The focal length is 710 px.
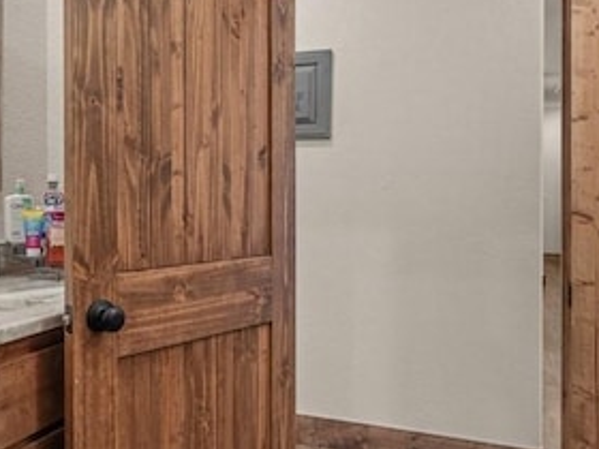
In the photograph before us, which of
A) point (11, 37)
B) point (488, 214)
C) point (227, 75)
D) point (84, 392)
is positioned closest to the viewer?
point (84, 392)

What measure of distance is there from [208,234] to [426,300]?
1.58 m

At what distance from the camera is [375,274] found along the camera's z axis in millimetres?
3140

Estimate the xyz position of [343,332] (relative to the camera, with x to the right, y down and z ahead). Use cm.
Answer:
(18, 47, 320)

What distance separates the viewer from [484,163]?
117 inches

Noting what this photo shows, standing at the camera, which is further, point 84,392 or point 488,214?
point 488,214

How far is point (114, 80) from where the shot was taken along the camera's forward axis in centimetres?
146

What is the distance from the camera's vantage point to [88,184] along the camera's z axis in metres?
1.41

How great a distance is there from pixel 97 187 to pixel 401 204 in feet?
6.11

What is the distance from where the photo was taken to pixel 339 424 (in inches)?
127

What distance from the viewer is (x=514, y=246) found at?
2.95 metres

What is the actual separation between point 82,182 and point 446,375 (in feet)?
6.86

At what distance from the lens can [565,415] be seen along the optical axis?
1.94 m

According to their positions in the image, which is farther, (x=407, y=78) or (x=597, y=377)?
(x=407, y=78)

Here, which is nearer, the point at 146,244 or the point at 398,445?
the point at 146,244

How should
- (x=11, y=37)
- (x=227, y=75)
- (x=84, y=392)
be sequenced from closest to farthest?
(x=84, y=392)
(x=227, y=75)
(x=11, y=37)

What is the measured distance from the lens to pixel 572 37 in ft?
6.09

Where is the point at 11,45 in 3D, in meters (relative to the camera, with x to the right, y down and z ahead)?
(-0.96, -0.59, 2.23)

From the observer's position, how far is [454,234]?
119 inches

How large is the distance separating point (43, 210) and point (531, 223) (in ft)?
6.21

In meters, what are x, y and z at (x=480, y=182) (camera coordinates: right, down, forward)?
(0.73, -0.18, 2.98)

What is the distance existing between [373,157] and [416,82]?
0.36m

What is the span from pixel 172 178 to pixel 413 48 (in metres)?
1.74
